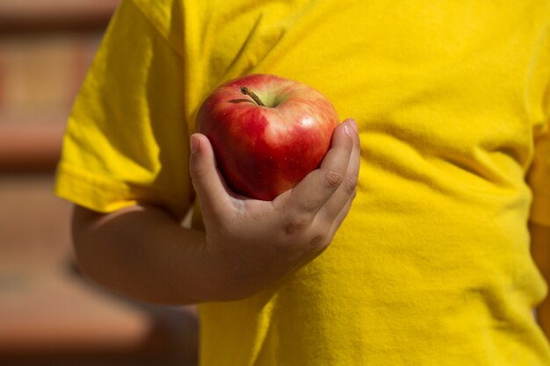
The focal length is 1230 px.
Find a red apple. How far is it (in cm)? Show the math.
Pixel: (266, 132)
Opposite edges: (199, 132), (333, 130)
Span in the image = √((333 − 199)² + (132 − 130)²) = 134 px
Real span ≈ 7.0 cm
Distance from the camera = focal length × real span ÷ span in the image = 1230 × 7.0 ÷ 134 = 64.3 cm
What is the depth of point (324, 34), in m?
0.71
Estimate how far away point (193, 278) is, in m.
0.68
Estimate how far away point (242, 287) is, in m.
0.65
